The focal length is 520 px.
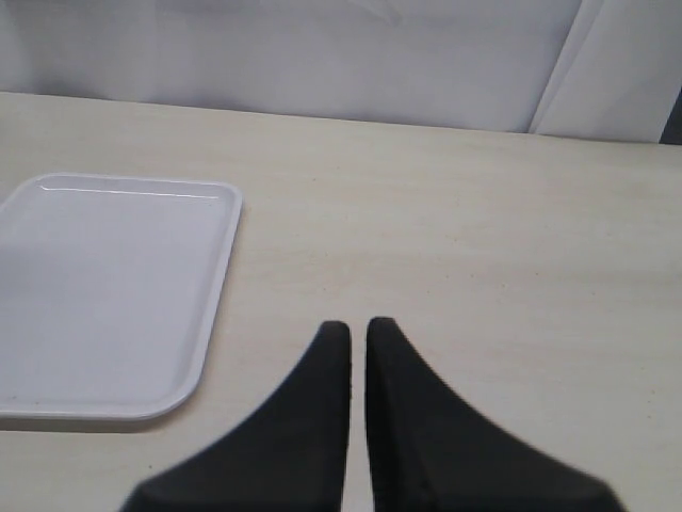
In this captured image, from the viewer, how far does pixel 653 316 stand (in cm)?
42.2

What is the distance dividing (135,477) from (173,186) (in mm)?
286

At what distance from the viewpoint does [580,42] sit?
0.638 m

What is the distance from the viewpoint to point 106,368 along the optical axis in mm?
333

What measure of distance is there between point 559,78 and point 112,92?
574 millimetres

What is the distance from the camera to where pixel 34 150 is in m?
0.552

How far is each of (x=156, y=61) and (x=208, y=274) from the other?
0.375 metres

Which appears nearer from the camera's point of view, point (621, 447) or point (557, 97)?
point (621, 447)

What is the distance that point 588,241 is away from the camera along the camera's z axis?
1.652 ft

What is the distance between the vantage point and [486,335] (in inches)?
15.22

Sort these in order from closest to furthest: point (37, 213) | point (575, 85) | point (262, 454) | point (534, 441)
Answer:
point (262, 454), point (534, 441), point (37, 213), point (575, 85)

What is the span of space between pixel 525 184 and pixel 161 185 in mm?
388

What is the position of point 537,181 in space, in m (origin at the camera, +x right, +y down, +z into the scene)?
(0.224, -0.061, 0.596)

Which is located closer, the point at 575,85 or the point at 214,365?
the point at 214,365

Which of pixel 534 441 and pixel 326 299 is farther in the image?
pixel 326 299

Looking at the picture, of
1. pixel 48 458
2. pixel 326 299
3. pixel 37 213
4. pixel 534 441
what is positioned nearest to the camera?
pixel 48 458

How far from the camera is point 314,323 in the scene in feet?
1.250

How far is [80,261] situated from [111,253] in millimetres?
23

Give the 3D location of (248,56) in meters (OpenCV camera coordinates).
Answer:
(-0.113, -0.224, 0.659)

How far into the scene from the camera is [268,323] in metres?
0.377

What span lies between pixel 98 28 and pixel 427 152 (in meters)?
0.424

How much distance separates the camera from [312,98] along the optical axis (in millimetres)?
692

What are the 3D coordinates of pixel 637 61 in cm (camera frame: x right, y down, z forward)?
(35.9, -21.0, 63.8)
